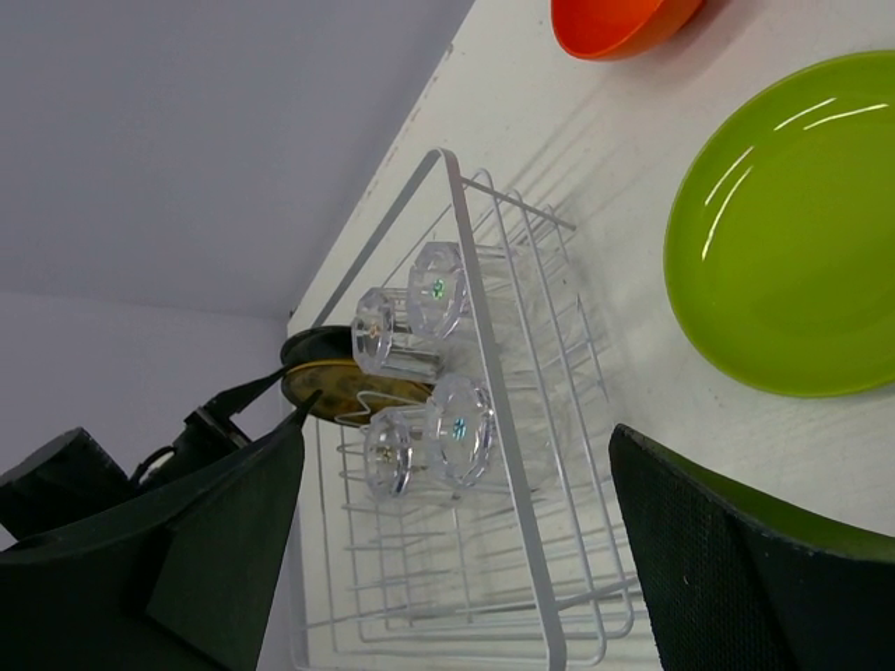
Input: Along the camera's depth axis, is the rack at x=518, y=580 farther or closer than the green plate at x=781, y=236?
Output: farther
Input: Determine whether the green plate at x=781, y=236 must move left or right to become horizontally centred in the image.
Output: left
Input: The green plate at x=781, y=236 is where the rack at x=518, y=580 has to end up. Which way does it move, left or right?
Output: right
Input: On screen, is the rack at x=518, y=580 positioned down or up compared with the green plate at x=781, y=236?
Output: down
